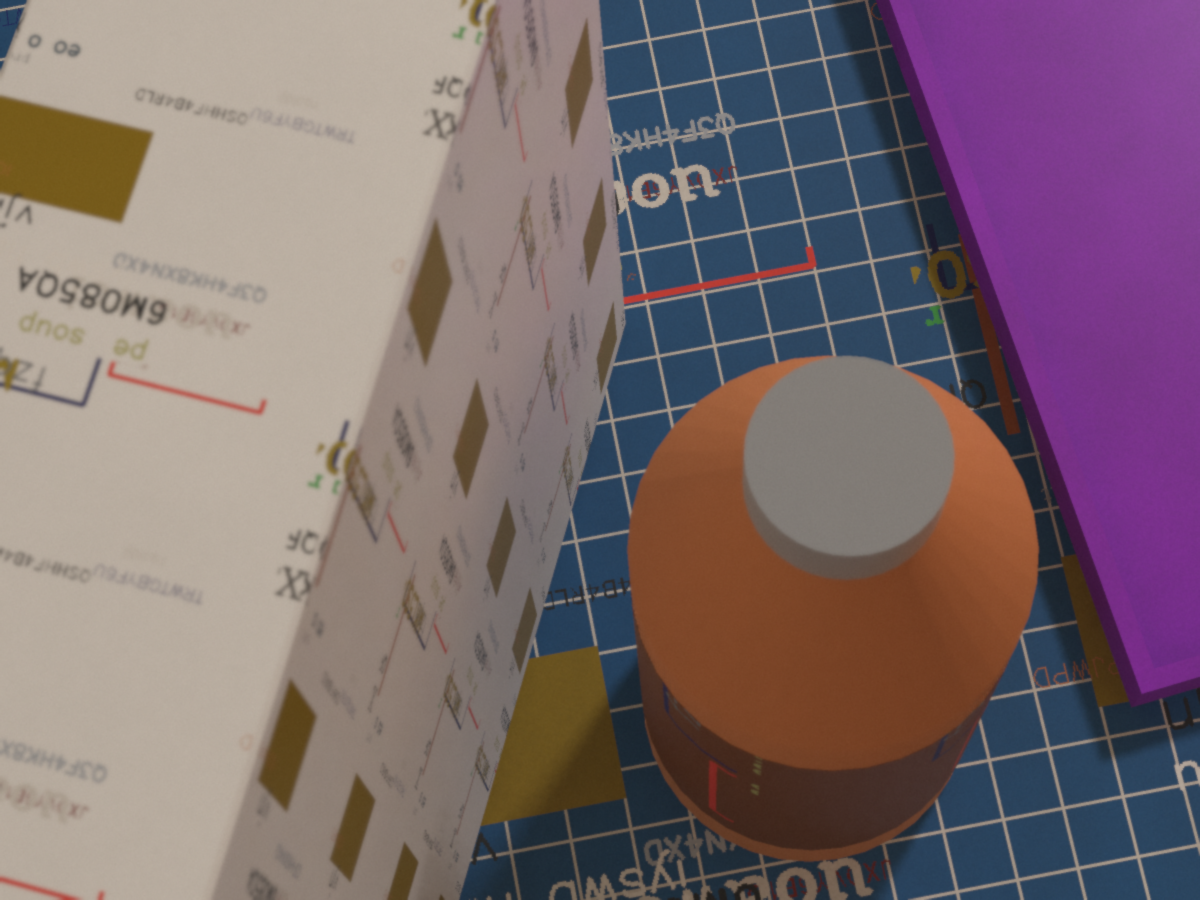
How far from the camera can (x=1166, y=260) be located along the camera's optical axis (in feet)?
1.793

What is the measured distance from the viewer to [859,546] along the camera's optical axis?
0.363 metres

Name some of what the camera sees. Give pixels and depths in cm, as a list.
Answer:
- bottle (824, 600): 38.4 cm

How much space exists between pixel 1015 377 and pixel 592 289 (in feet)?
0.345

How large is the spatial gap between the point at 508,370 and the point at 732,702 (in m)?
0.064

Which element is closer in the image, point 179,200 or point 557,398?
point 179,200

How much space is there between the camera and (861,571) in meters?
0.371

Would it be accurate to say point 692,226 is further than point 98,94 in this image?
Yes

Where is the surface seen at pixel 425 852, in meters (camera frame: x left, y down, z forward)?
(0.031, 0.071, 0.453)

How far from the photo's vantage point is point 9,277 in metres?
0.320

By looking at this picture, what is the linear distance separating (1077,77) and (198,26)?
11.01 inches

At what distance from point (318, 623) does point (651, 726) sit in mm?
182

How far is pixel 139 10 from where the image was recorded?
33.0 centimetres

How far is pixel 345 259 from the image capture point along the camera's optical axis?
0.319 m

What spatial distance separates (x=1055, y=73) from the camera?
561mm

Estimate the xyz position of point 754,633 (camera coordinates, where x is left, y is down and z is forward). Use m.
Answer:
(-0.024, 0.028, 0.393)

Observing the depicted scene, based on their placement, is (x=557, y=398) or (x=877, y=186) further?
(x=877, y=186)

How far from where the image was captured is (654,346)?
54.8 cm
